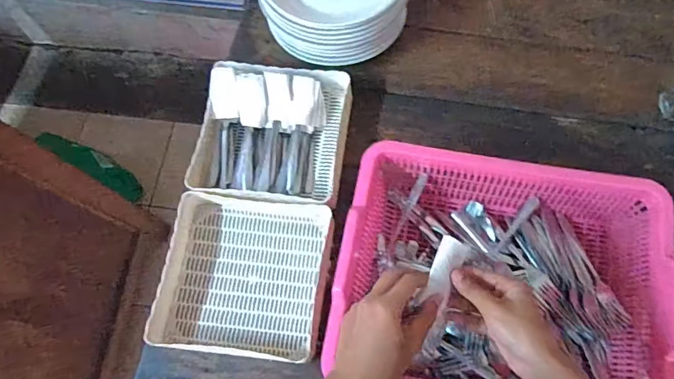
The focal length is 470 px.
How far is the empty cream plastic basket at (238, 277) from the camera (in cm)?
64.5
